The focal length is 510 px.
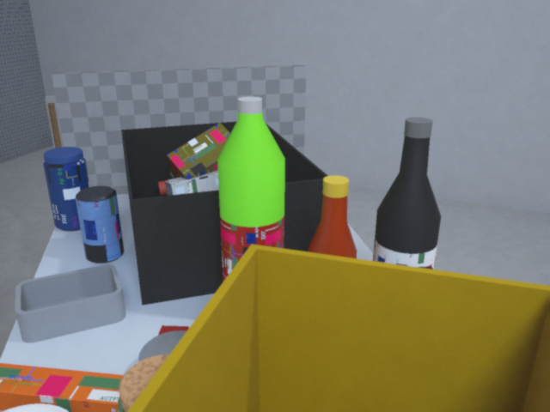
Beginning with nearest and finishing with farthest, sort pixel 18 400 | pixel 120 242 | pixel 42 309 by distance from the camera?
1. pixel 18 400
2. pixel 42 309
3. pixel 120 242

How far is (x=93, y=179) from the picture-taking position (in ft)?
4.18

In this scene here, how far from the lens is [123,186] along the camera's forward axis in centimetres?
129.8

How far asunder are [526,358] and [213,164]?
0.67 metres

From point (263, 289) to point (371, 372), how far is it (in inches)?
5.03

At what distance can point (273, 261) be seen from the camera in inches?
18.29

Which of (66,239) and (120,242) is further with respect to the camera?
(66,239)

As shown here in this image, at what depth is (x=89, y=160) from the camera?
4.116ft

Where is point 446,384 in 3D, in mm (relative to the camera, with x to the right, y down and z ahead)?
(155, 161, 461)

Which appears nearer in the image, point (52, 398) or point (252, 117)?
point (52, 398)

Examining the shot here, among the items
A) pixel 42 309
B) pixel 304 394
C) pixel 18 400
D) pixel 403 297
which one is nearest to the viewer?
pixel 403 297

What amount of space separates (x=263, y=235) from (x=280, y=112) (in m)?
0.70

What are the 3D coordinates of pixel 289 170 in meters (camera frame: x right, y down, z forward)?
(0.027, -0.067, 0.967)

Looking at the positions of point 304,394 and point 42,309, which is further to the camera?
point 42,309

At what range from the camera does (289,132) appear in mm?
1336

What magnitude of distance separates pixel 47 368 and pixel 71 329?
4.92 inches

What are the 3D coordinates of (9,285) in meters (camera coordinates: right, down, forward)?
(-1.248, 0.374, 2.408)

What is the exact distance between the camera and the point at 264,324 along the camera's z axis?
1.624 feet

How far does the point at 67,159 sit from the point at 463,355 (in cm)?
77.3

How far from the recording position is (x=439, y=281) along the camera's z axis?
42.5cm

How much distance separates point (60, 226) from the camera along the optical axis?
0.99 meters

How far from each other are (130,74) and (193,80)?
0.485ft

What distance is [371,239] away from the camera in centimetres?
284.0
